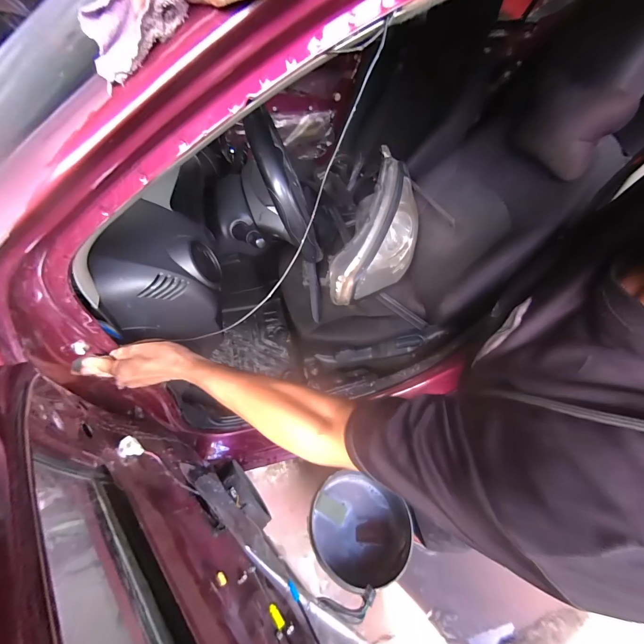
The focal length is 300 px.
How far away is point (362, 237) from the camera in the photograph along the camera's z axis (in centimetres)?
92.0

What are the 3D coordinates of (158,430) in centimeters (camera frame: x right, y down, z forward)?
(-28.0, 18.6, 51.0)

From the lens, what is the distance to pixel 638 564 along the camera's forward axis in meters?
0.13

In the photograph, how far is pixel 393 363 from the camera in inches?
44.52

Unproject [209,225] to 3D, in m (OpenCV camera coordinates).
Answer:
(-0.330, -0.282, 0.870)

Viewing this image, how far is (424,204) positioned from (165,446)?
3.320 ft

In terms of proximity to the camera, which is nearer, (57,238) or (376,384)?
(57,238)

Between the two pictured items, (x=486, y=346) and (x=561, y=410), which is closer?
(x=561, y=410)

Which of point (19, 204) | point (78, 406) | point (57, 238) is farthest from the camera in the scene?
point (78, 406)

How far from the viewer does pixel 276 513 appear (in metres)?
1.10

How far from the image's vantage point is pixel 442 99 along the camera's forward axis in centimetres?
146.7

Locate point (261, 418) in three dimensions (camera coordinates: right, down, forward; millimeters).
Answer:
(-79, 126, 389)

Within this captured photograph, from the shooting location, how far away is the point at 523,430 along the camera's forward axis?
0.18 m

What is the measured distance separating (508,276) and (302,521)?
1.08 metres

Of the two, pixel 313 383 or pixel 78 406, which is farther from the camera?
pixel 313 383

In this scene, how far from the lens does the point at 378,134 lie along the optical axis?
1.57m

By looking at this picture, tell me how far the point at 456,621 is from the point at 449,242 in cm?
122.4

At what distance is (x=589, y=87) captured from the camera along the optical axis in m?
0.64

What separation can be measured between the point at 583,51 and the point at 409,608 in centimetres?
252.3

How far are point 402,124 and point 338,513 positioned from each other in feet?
5.89

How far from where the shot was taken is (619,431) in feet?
0.48

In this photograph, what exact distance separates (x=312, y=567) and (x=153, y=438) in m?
0.89

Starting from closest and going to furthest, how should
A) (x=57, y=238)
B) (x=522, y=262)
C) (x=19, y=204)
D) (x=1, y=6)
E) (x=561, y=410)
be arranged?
(x=561, y=410)
(x=19, y=204)
(x=57, y=238)
(x=522, y=262)
(x=1, y=6)
